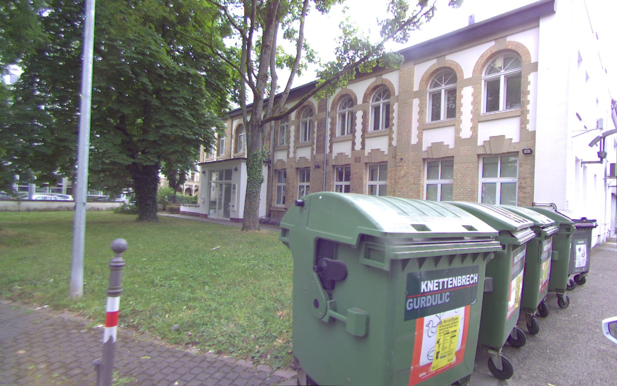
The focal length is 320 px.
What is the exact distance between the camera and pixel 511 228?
2.63m

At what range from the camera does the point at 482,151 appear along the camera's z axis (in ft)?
36.8

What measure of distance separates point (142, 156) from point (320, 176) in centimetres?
838

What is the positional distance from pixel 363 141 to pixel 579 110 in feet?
26.9

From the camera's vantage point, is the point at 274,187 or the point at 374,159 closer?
the point at 374,159

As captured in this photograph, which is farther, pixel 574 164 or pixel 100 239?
pixel 574 164

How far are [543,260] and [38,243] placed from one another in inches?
386

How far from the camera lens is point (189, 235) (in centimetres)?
926

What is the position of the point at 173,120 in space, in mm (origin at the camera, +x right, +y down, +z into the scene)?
(-5758, -2991, 13235)

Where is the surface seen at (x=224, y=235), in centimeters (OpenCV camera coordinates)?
(-258, 114, 942)

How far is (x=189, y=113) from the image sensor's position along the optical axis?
13502 mm

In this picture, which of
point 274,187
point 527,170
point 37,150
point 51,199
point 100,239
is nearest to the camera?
point 100,239

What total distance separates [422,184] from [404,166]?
1.04 metres

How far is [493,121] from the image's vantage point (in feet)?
36.4

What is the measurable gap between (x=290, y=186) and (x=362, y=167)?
5304 mm

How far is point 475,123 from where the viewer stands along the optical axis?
37.6ft

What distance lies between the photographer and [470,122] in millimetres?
11591

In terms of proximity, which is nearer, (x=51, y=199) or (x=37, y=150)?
(x=37, y=150)

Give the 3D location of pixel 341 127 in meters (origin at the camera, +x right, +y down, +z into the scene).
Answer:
(1.66, -3.56, 17.24)

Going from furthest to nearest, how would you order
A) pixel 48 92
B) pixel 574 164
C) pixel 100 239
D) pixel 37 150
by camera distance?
1. pixel 48 92
2. pixel 37 150
3. pixel 574 164
4. pixel 100 239

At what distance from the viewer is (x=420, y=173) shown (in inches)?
511

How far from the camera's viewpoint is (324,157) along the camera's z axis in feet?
55.0

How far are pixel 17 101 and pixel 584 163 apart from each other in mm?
22916
